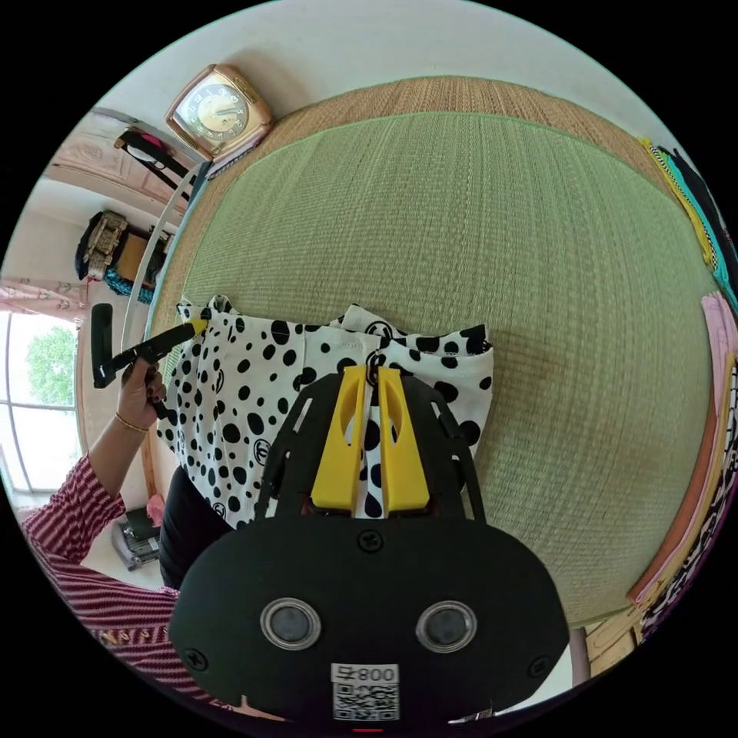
What's the camera depth reading for the surface at (559,437) in centimeters? Roughly is fine. Don't use digits. Sixteen centimetres
distance camera the surface at (497,209)
Answer in centimeters. Roughly is fine. Don't use digits. Eighteen centimetres
Which of the surface at (413,285) and the surface at (277,300) is at the front, depth-wise? The surface at (413,285)
